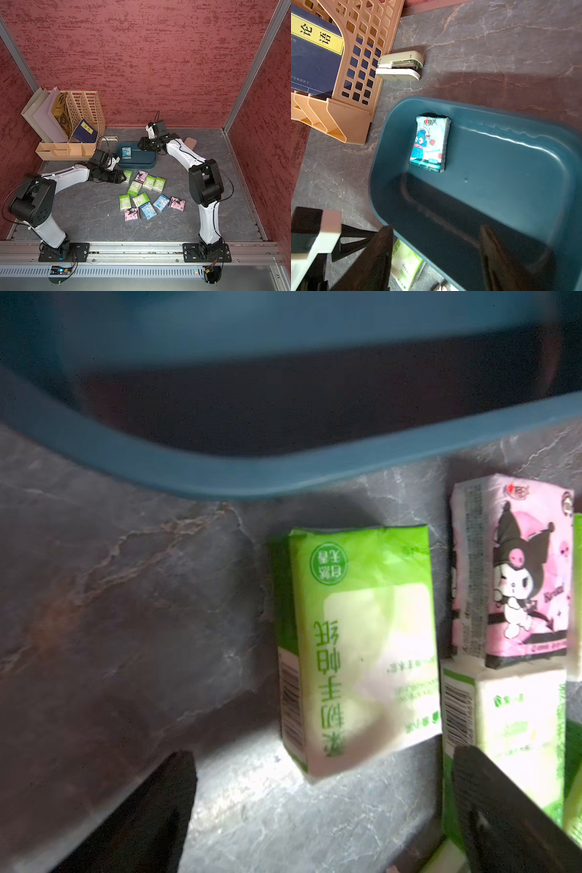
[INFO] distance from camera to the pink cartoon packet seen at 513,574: 13.0cm.
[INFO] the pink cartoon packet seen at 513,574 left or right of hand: Right.
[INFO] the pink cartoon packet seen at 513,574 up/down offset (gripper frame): 3.1cm up.
